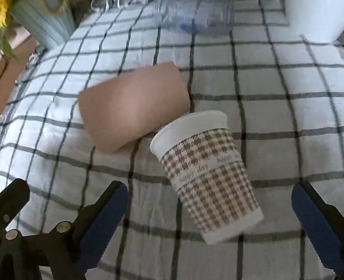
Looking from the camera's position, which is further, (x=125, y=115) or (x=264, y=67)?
(x=264, y=67)

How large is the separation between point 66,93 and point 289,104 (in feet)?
1.091

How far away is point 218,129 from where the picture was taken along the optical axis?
15.9 centimetres

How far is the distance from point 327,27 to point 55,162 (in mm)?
444

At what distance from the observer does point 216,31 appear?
0.288 meters

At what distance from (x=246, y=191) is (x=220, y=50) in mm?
216

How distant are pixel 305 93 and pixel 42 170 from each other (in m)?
0.366

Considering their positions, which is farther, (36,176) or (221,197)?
(36,176)

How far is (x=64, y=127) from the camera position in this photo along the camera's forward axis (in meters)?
0.281

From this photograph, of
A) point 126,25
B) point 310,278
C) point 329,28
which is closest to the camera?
point 310,278

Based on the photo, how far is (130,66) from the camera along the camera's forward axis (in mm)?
306

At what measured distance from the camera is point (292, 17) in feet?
0.850

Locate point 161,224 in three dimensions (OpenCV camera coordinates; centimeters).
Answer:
(-1.2, 8.1, 19.2)

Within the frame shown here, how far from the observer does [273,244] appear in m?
0.157

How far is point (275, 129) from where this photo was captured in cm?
20.7

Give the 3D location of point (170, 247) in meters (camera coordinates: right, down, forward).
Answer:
(-0.004, 0.101, 0.180)

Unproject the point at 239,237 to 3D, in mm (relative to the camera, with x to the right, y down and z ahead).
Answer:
(57, 89, 170)

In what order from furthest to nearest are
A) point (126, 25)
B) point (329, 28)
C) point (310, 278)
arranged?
point (126, 25), point (329, 28), point (310, 278)

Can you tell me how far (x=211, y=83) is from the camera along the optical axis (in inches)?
10.05

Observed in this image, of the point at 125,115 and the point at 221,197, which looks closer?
the point at 221,197

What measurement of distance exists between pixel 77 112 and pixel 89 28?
0.822 ft

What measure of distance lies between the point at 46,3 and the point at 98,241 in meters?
0.454

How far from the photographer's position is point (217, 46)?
28.6cm
